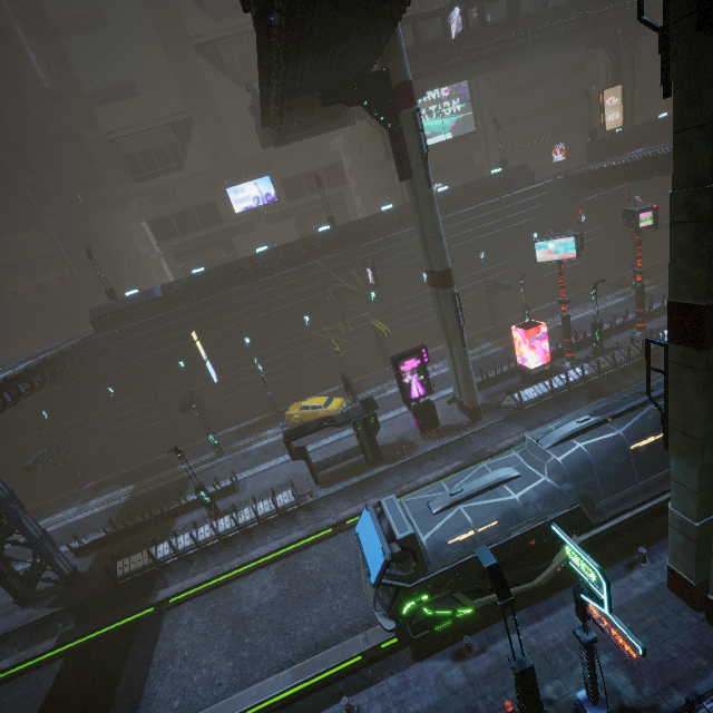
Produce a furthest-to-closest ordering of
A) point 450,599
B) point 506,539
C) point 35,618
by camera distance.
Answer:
1. point 35,618
2. point 450,599
3. point 506,539

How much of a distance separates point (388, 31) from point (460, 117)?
3256cm

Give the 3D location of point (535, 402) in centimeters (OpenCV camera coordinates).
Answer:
(1164, 301, 2320)

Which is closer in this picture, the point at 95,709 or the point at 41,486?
the point at 95,709

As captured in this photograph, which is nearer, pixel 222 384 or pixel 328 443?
pixel 328 443

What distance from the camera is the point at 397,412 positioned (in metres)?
27.3

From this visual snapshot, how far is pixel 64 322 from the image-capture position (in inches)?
1599

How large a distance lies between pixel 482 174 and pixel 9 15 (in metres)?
59.8

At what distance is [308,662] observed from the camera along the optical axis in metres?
13.6

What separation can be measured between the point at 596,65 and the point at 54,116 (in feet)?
220

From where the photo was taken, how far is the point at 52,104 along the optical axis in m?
38.3

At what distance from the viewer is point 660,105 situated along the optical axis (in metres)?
46.9

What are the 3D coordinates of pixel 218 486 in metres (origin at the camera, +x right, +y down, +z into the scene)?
(-9.56, 9.02, 24.78)

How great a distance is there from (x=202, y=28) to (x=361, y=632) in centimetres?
5297

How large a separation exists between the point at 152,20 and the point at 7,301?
33.4m

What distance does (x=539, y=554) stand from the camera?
12344 millimetres

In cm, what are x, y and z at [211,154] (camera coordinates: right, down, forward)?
(-1643, -2285, 4028)

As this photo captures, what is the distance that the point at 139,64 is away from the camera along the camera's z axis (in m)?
36.7

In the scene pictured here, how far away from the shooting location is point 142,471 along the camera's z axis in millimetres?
31281

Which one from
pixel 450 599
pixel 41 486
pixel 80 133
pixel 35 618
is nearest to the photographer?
pixel 450 599

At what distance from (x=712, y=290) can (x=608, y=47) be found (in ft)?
146

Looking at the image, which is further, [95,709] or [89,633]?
[89,633]

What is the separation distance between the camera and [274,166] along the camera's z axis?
44625 millimetres
